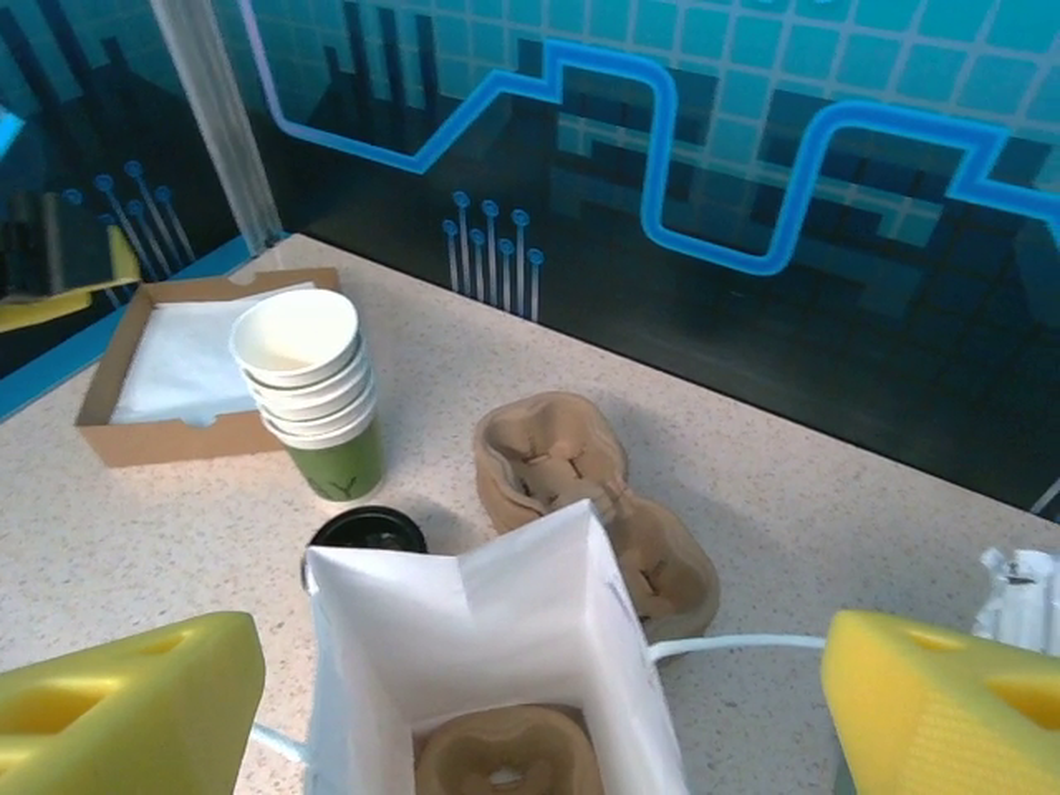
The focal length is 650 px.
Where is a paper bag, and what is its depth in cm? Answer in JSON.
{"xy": [433, 638], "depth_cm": 28.6}
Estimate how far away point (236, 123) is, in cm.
78.2
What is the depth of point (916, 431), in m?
0.563
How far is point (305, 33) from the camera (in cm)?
65.3
